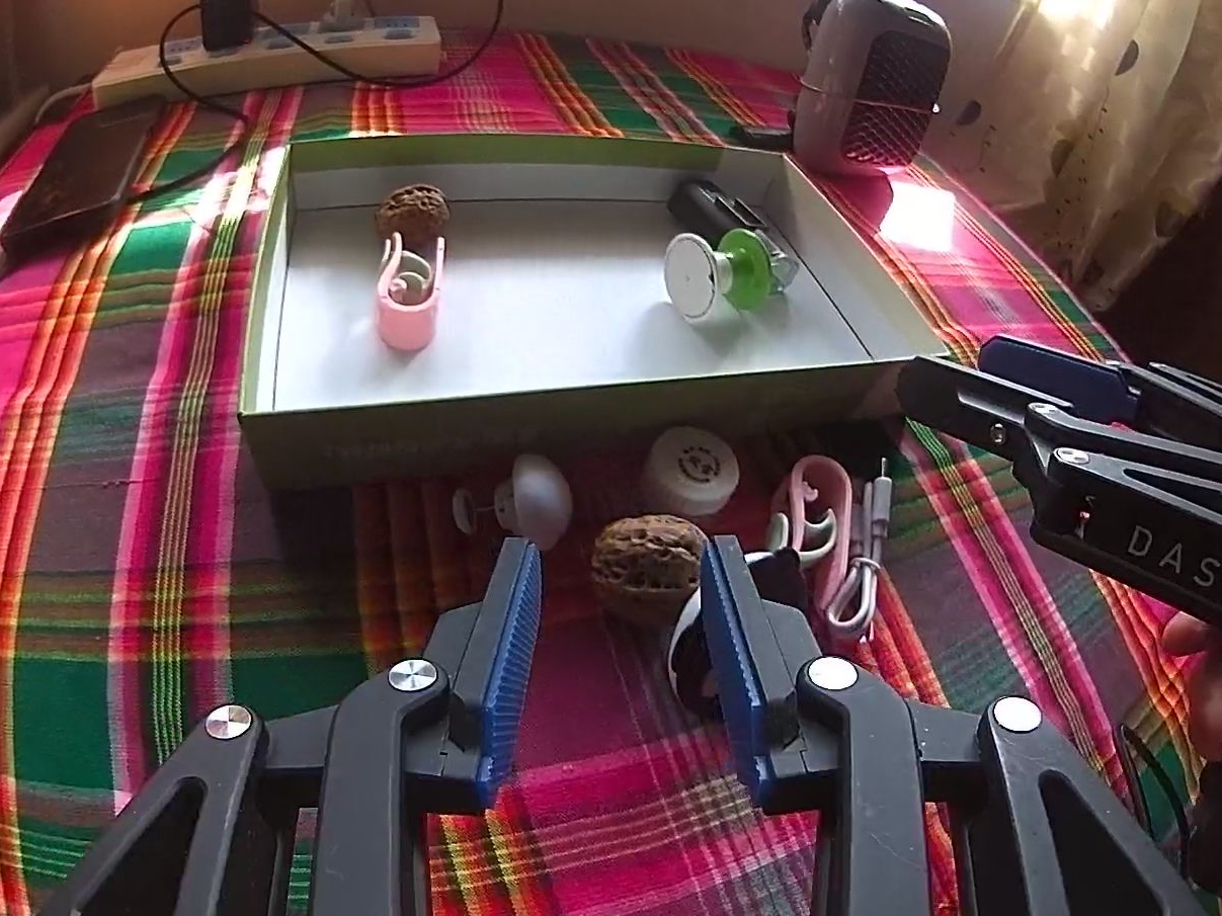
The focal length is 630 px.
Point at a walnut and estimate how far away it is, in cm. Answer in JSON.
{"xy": [648, 560], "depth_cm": 14.6}
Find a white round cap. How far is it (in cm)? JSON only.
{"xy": [694, 474], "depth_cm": 17.4}
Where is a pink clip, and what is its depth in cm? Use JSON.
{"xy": [406, 290], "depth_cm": 20.7}
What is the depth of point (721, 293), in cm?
23.4
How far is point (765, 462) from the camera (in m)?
0.21
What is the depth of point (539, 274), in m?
0.24
